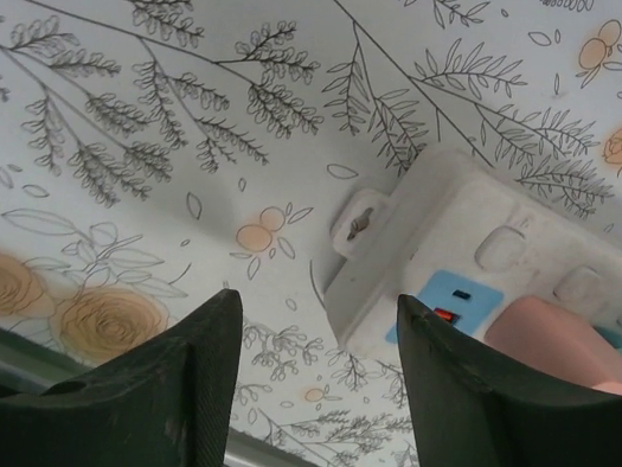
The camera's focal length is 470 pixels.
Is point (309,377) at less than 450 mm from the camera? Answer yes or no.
Yes

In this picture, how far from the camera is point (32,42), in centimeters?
Point (32,42) sits about 12.3 cm away.

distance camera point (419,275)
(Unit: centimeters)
That's 15.2 cm.

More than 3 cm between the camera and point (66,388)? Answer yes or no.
Yes

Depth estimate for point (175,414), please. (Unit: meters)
I'd estimate 0.084 m.

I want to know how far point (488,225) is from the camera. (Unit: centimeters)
Maybe 14.7 cm.

